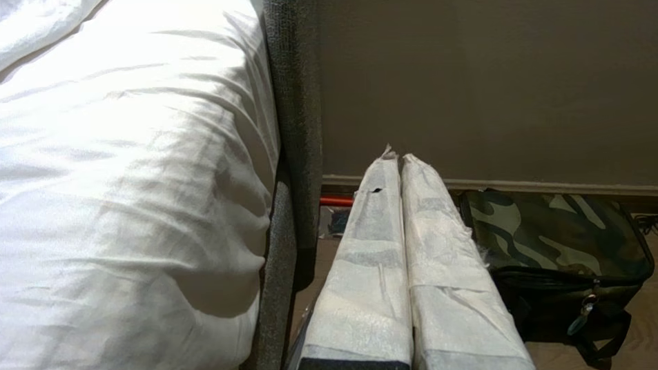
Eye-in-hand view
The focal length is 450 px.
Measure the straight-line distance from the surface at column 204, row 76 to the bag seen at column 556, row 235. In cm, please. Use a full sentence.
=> The straight-line distance between the surface at column 204, row 76 and the bag seen at column 556, row 235 is 64.4 centimeters.
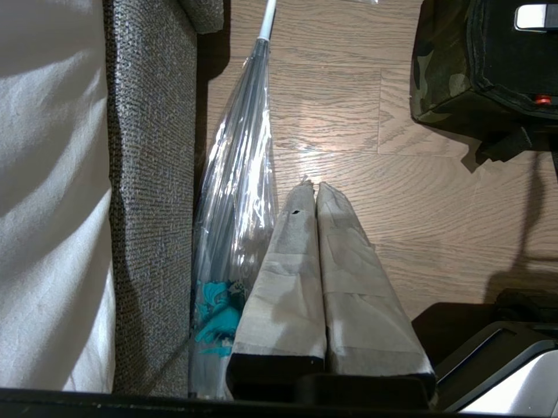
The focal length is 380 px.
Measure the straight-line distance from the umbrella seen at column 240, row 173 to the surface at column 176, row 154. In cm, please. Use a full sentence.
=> The straight-line distance between the umbrella seen at column 240, row 173 and the surface at column 176, row 154 is 16.2 centimeters.
